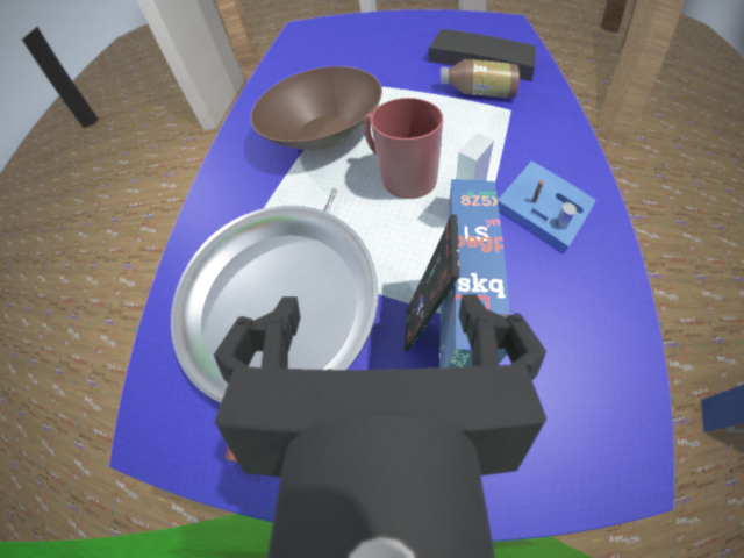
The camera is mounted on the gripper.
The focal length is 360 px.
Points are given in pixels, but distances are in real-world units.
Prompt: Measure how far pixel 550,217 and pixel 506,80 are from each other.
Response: 28.0 centimeters

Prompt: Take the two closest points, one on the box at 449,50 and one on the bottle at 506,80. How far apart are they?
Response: 4.2 centimeters

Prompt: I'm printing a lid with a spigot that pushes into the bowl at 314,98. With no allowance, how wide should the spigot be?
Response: 20.5 centimeters

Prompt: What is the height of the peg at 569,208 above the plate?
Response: 3.2 centimeters

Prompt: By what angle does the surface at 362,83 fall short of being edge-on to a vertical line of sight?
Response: 34 deg

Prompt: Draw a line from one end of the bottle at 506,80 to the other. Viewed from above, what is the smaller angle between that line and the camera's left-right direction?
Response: 8 deg

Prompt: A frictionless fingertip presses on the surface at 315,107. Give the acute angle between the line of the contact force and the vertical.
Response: 42 deg

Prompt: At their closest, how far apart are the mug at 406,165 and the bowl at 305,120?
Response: 1.0 centimeters

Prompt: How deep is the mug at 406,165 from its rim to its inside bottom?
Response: 10.6 centimeters

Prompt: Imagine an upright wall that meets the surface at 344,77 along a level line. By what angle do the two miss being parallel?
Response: 33 deg

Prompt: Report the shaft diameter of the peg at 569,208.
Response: 1.8 centimeters

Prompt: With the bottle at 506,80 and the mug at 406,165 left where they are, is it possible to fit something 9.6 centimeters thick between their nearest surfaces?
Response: Yes

